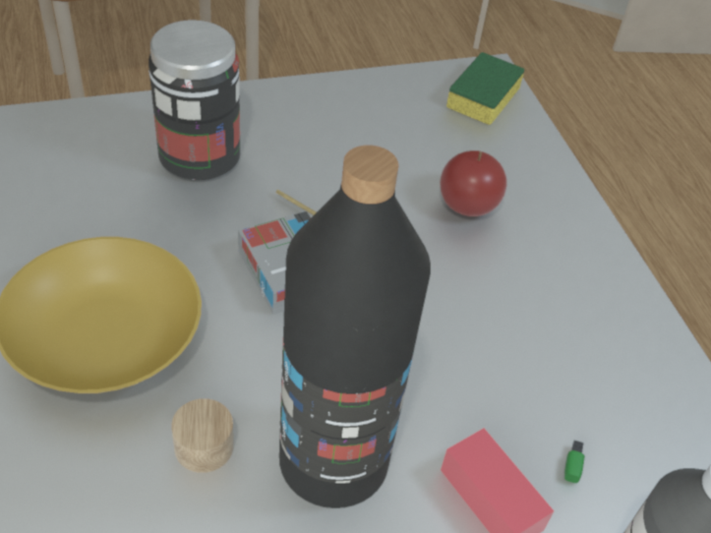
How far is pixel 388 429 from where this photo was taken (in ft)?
2.060

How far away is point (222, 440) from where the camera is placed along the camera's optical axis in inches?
26.71

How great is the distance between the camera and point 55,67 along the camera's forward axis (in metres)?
2.223

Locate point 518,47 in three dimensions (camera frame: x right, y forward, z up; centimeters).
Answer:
(45.3, 249.0, 60.8)

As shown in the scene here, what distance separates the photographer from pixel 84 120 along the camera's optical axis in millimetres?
963

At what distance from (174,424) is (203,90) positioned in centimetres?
31.6

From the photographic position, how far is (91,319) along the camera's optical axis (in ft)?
2.563

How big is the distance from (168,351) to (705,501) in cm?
42.9

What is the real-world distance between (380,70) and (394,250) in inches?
23.84

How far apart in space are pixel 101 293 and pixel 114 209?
110 millimetres

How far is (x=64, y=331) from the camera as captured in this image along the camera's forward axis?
30.30 inches

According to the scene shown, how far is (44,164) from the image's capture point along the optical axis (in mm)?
912

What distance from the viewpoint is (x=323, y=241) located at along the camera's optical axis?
0.507 metres

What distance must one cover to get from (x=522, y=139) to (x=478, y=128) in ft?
0.167

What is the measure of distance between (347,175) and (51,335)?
398 mm

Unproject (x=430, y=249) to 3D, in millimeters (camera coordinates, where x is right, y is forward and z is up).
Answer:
(73, 877, 17)

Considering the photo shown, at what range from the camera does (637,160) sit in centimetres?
220.2

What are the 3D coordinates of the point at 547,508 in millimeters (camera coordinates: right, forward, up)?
(142, 662, -180)
